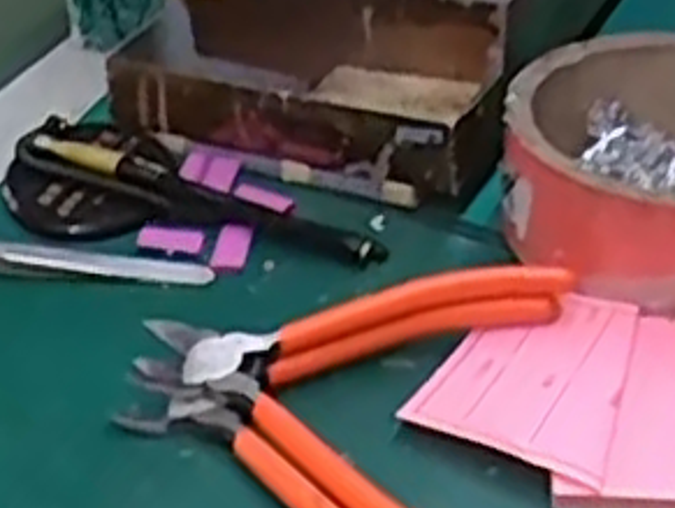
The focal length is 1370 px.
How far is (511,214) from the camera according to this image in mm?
507

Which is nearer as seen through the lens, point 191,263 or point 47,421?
point 47,421

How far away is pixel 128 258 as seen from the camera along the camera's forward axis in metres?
0.519

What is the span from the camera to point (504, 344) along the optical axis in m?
0.467

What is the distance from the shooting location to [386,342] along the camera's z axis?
466 millimetres

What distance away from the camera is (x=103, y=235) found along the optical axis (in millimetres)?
530

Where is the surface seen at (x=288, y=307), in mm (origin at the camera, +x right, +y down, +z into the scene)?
(-18, 19, 502)

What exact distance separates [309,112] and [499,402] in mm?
155

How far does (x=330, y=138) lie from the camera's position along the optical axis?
21.17 inches

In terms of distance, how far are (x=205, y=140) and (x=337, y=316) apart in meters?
0.136

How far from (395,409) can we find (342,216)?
103mm

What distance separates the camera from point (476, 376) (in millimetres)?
452

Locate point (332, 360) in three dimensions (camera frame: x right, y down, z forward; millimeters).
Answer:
(-2, 36, 462)

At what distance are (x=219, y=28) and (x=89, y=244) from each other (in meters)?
0.117

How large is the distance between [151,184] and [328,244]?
0.244ft

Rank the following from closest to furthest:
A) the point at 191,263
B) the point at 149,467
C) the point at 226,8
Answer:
1. the point at 149,467
2. the point at 191,263
3. the point at 226,8

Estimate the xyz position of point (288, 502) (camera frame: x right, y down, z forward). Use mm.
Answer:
(-15, 75, 418)

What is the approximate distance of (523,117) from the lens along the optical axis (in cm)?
49.3

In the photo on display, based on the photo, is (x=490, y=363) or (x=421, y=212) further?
(x=421, y=212)

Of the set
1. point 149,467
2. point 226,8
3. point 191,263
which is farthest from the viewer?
point 226,8

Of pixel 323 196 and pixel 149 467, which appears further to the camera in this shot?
pixel 323 196

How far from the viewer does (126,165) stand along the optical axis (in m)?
0.541

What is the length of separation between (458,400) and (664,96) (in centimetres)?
17.6
